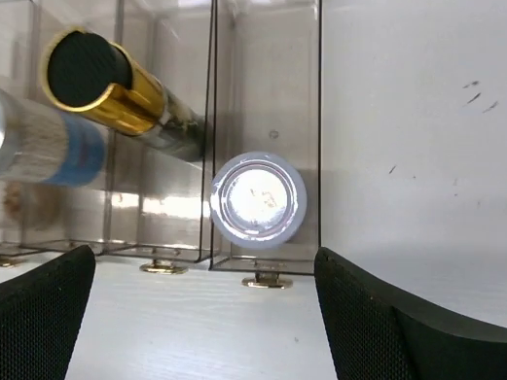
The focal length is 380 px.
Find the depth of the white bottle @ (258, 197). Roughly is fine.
About 24 centimetres
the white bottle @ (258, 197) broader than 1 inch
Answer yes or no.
Yes
